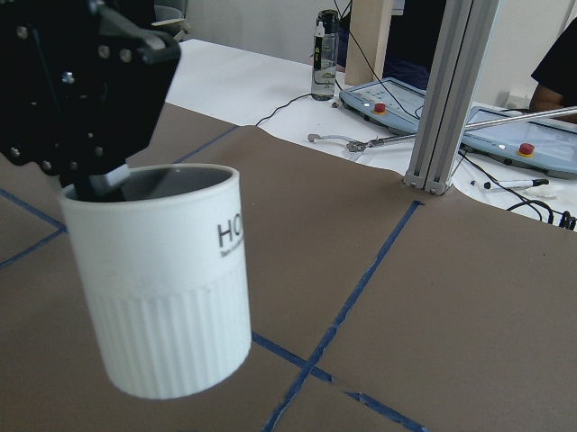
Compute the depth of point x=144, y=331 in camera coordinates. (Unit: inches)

8.6

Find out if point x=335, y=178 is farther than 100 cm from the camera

no

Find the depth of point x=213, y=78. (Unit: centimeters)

135.1

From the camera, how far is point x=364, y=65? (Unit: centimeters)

127.7

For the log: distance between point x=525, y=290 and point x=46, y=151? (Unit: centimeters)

52.7

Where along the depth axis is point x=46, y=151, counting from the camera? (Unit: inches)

9.0

